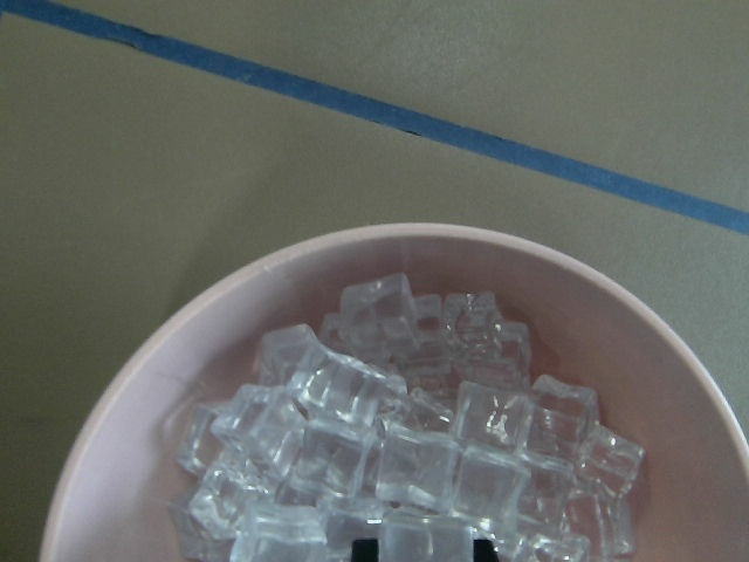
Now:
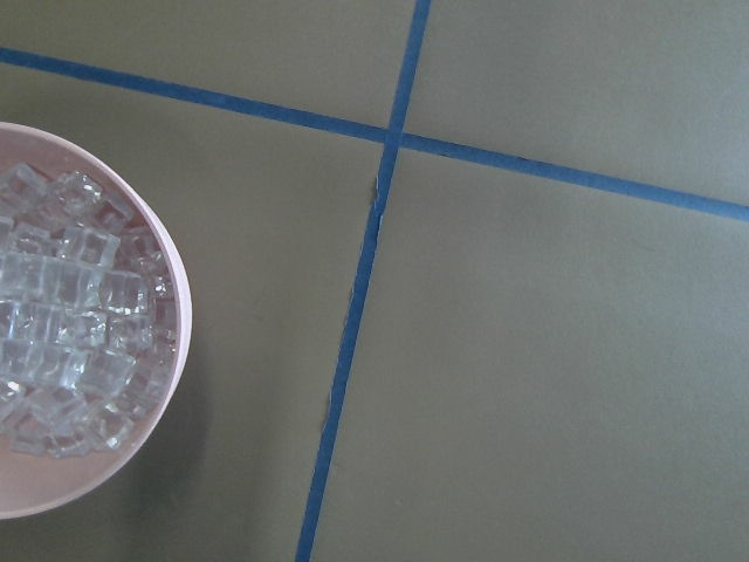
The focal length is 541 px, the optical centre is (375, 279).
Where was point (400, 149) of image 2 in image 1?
out of view
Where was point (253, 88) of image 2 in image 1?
[658, 168]
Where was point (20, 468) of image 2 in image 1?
out of view
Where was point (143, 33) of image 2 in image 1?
[508, 77]
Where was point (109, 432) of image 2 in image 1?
out of view
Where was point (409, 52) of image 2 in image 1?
out of view
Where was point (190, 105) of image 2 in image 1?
[569, 186]
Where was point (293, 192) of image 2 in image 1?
[705, 321]
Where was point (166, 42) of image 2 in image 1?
[541, 93]
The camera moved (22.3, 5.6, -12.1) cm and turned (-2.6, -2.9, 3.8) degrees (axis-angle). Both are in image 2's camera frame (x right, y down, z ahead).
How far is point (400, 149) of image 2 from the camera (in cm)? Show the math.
In image 1: out of view, so can't triangulate
Depth: about 36.7 cm
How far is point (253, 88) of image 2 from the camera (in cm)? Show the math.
In image 1: (658, 168)
Lens distortion: small
With the camera's turn undone = (658, 168) rotated by (2.6, 2.9, -3.8) degrees = (688, 118)
Shift in x = 688 - 253 = 435 px
Pixels from centre = 688 - 375 = 313 px
Depth = (focal length * move right - pixels from centre * move ahead) / shift = (541 * 22.3 - 313 * (-12.1)) / 435 = (12064.3 - (-3787.3)) / 435 = 15851.6 / 435 = 36.4 cm
